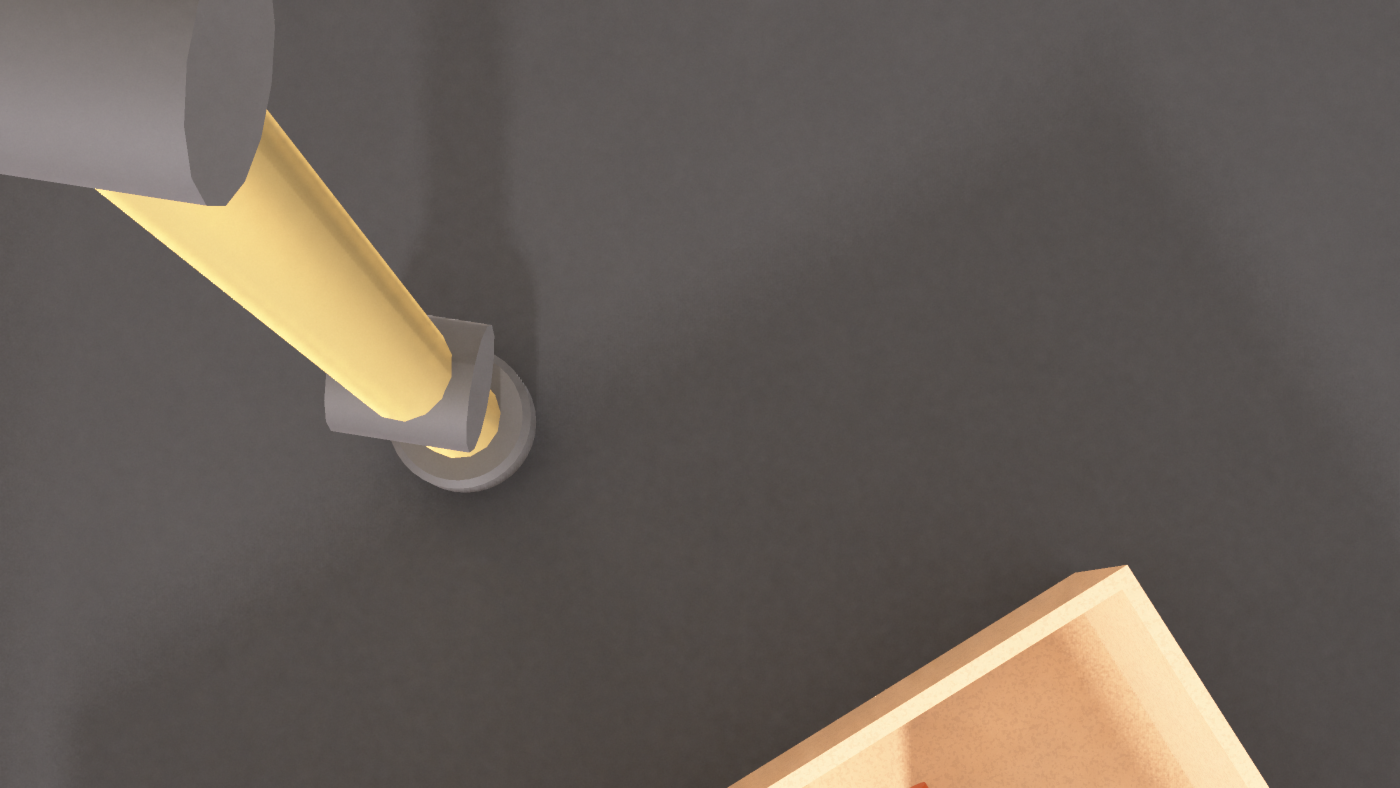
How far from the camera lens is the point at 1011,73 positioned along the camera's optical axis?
38.37 inches

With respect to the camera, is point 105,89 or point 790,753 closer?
point 105,89

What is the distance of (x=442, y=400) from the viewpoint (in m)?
0.748

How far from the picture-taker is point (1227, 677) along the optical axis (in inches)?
36.62

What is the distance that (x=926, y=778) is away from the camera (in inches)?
36.29

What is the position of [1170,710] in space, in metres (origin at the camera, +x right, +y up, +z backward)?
(0.232, -0.156, -0.867)

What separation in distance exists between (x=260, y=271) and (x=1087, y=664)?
0.580m

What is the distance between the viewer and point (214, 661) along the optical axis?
3.070ft

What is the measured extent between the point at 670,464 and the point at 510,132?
0.205 metres

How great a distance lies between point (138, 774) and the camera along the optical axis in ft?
3.045

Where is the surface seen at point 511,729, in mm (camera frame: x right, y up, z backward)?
(-100, -177, -930)

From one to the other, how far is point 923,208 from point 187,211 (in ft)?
1.974

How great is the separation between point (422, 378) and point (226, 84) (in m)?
0.336

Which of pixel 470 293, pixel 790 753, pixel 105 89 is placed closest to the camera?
pixel 105 89

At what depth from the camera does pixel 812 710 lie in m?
0.930

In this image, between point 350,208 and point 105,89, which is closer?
point 105,89

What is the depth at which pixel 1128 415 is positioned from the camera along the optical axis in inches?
37.36

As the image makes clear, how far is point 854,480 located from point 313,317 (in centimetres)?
45.5

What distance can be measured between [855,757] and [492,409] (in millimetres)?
264

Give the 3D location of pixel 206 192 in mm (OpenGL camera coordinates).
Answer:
(-102, 42, -364)

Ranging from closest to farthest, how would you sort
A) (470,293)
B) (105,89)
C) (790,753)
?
(105,89), (790,753), (470,293)

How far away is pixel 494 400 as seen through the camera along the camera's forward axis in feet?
2.962
